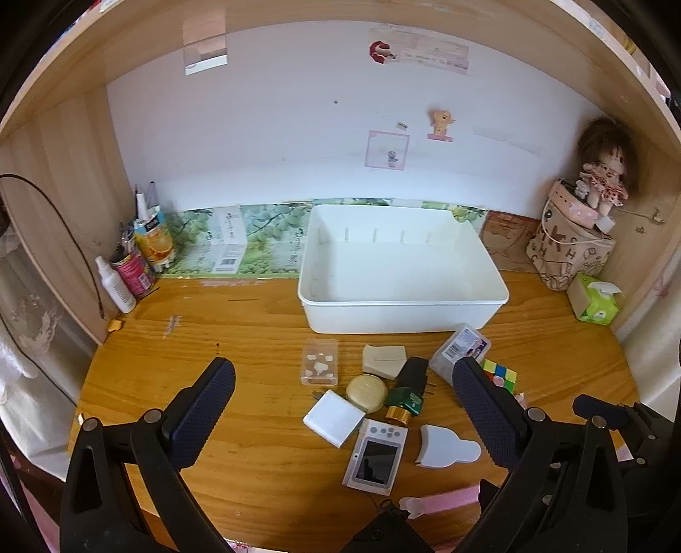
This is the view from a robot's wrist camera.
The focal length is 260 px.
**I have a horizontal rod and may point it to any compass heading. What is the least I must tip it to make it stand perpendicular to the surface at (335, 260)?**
89 degrees.

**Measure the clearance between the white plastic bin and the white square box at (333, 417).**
9 centimetres.

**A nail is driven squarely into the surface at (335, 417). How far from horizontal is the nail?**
89 degrees.

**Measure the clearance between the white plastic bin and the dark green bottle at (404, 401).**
5 centimetres.

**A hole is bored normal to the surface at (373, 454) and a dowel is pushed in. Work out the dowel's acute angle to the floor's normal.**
1 degree.

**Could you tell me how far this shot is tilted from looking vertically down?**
45 degrees.

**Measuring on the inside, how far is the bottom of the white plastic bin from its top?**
8 centimetres.

